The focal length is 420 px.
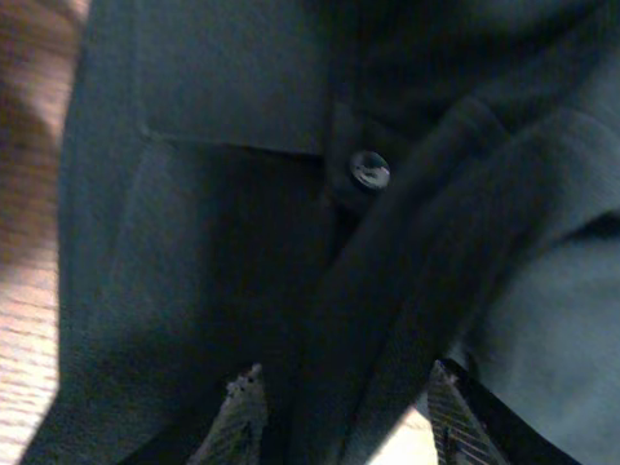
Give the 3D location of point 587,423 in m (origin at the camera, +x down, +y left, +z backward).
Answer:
(0.068, -0.099, -0.140)

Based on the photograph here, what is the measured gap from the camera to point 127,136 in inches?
5.01

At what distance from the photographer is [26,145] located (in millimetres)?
126

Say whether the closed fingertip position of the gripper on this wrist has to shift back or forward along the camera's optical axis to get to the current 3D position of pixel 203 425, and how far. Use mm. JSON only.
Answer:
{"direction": "back", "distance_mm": 29}

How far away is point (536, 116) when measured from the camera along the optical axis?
126 mm

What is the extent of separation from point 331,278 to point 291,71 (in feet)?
0.209

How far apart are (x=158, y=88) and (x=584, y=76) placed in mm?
131

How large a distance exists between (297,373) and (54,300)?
75 mm

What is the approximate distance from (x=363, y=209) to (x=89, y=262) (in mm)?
82

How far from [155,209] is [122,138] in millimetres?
23

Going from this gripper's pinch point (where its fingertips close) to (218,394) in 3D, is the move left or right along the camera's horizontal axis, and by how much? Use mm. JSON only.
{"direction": "left", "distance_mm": 24}

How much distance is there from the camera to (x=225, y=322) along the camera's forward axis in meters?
0.130

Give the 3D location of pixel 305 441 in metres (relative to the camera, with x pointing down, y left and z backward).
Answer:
(0.062, 0.001, -0.125)

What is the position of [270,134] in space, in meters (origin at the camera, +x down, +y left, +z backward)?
(-0.030, 0.012, -0.129)

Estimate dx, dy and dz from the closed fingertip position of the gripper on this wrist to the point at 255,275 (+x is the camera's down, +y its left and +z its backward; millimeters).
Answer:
(-21, 24, -35)

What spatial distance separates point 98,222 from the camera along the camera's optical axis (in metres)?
0.128

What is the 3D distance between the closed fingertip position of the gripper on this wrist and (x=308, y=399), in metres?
0.036

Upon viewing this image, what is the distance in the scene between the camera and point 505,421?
0.062 metres

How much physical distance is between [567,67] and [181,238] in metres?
0.131

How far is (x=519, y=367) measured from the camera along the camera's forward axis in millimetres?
133

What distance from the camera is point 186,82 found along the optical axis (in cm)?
12.6

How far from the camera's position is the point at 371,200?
12.7cm
